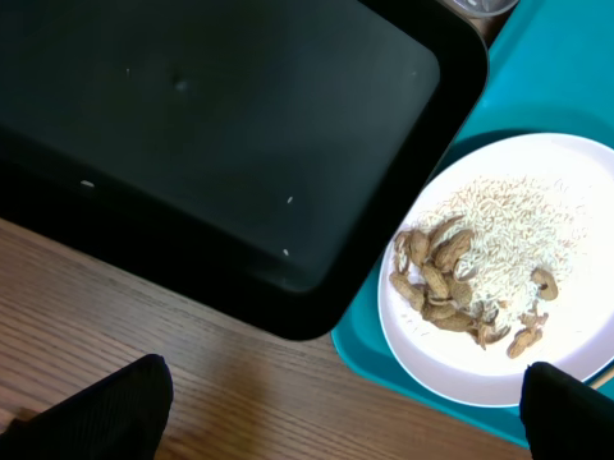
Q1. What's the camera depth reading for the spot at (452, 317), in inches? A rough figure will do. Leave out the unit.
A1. 10

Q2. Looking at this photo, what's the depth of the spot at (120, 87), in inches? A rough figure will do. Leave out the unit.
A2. 9

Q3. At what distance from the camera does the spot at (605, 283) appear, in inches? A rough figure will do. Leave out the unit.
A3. 10

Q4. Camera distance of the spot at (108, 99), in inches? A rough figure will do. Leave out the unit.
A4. 9

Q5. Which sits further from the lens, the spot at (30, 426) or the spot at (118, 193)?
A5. spot at (118, 193)

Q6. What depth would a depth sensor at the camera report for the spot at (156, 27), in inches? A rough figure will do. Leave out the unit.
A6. 9

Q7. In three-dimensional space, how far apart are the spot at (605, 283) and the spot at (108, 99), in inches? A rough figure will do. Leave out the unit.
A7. 13

